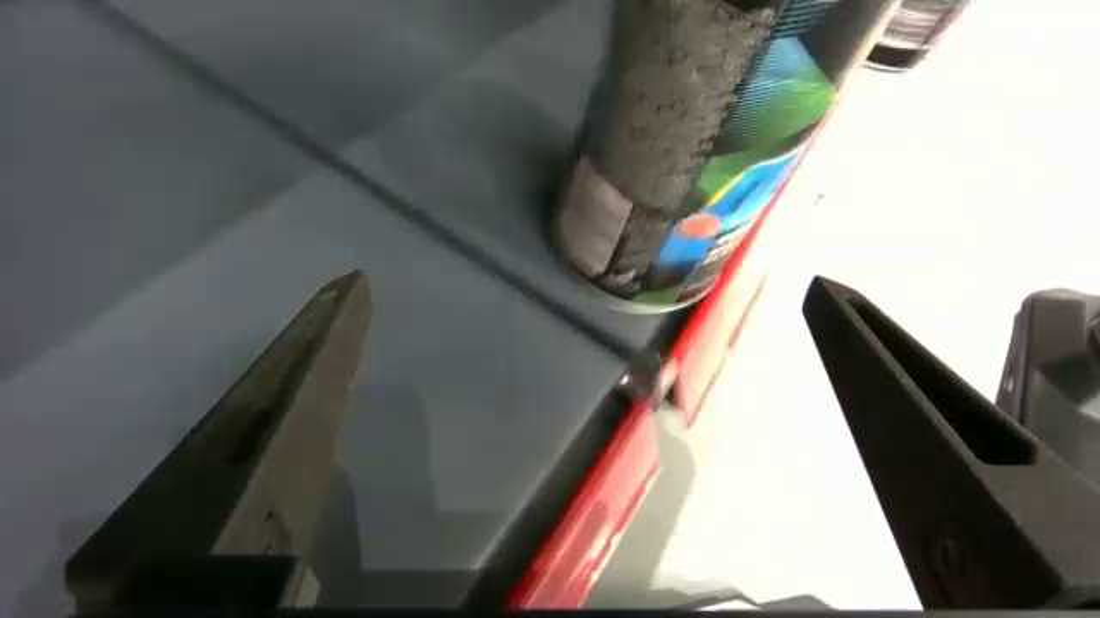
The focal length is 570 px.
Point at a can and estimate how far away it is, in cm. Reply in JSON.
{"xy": [727, 69], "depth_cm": 12.7}
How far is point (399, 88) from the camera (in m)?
0.251
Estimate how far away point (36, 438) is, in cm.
15.1
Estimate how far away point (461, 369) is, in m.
0.181
